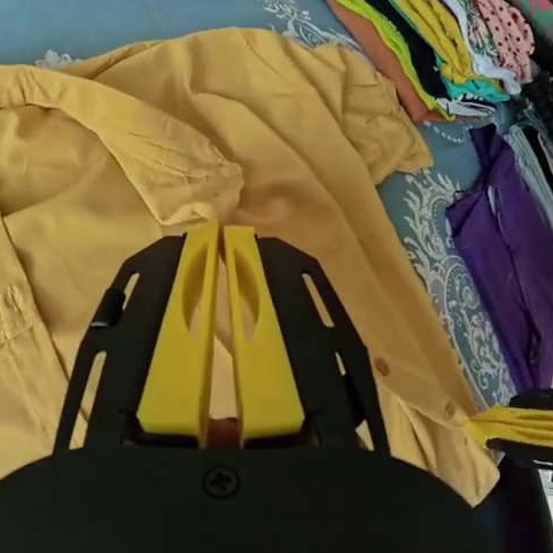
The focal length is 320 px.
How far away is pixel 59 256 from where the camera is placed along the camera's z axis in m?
0.256

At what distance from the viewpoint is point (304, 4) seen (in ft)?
1.856

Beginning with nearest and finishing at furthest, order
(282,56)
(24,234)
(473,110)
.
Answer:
(24,234)
(282,56)
(473,110)

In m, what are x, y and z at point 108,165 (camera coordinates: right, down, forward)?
(-0.173, -0.114, 0.291)

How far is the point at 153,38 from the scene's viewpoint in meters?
0.368

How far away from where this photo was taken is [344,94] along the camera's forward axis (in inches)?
18.97

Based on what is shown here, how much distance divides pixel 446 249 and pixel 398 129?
22.1 centimetres

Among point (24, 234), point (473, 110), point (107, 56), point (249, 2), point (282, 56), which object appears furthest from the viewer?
point (473, 110)

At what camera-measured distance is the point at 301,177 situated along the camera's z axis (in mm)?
375

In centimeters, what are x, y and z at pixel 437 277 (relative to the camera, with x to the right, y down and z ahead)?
(25.7, 0.6, 48.8)

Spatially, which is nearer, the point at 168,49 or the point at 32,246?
the point at 32,246

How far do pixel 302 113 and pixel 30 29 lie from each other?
0.422 m

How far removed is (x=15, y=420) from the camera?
21.3 centimetres

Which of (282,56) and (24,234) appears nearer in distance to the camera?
(24,234)

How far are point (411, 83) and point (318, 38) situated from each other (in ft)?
0.678

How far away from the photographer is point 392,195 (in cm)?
48.6

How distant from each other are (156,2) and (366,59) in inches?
17.44

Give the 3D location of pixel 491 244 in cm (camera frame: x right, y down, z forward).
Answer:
(43.3, -5.0, 57.7)

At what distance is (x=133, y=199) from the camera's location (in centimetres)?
29.9

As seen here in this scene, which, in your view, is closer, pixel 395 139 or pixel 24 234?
pixel 24 234

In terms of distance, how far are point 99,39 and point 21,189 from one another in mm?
263

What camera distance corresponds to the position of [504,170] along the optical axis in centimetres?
60.7

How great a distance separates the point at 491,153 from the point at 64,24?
89.0cm
